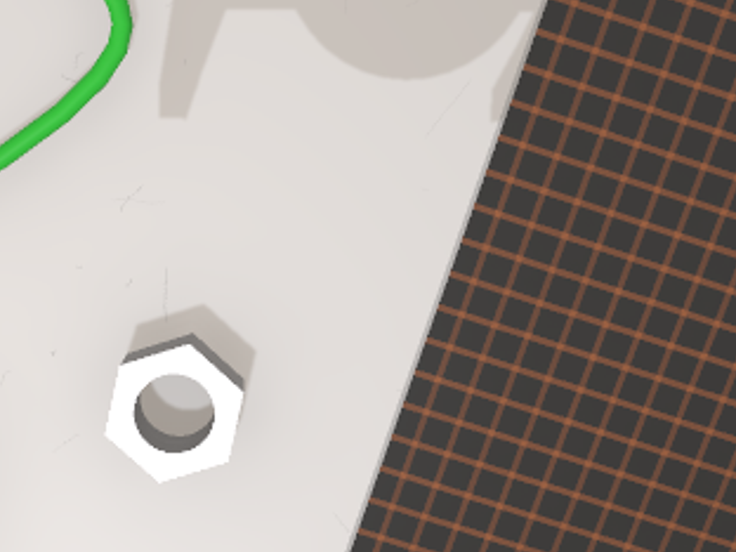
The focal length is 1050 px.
- distance the surface at 8,121 to the nut at 161,444: 0.111 m.
- the nut at 161,444 depth (from camera): 0.321 m.
- sensor-to-surface at 333,498 distance: 0.343 m.
- the surface at 333,498–the surface at 215,81 distance: 0.139 m.
- the surface at 128,529 ↔ the surface at 218,513 distance: 0.030 m.
- camera-to-surface at 215,81 distance: 0.324 m.
- dist the surface at 503,402 to the surface at 350,241: 0.856 m.
- the surface at 503,402 depth: 1.163 m.
